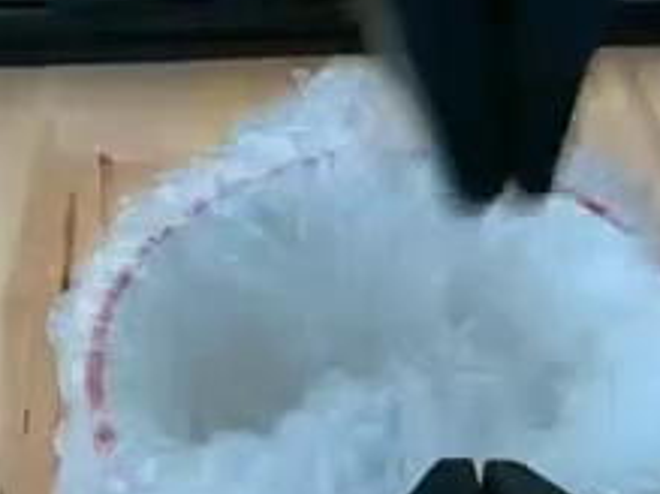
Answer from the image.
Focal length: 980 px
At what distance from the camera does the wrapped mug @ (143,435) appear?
12.6 centimetres

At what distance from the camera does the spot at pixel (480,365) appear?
13.0 centimetres

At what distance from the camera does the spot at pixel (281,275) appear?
13.6 centimetres

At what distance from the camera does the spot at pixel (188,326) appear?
13.4 centimetres

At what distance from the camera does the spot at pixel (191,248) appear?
13.6 centimetres

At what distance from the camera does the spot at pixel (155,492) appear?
12.1 centimetres

